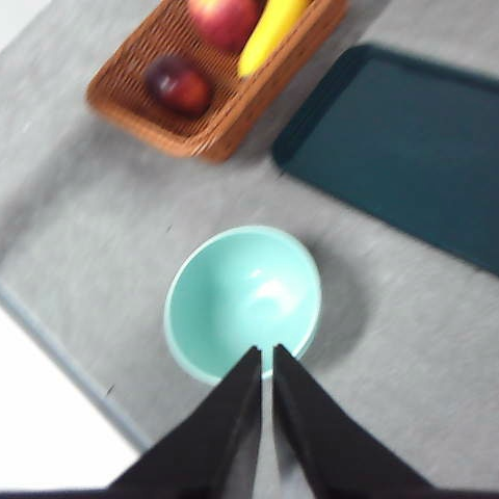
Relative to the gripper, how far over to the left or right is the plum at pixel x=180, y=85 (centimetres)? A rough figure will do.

Probably 9 centimetres to the left.

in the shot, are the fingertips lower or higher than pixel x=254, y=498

In the shot, the fingertips appear higher than pixel x=254, y=498.

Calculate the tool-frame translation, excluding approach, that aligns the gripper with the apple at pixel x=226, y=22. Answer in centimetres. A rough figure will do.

Go 4 centimetres to the left and 11 centimetres up.

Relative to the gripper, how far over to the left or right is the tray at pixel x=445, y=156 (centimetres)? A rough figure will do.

Probably 15 centimetres to the right.

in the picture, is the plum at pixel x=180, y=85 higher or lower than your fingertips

The plum at pixel x=180, y=85 is higher in the picture.

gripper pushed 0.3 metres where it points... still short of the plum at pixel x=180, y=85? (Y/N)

Y

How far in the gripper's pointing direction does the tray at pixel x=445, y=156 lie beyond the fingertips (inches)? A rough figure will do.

Close to 11 inches.

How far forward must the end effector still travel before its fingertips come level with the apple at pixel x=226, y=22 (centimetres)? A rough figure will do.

Still 43 centimetres.

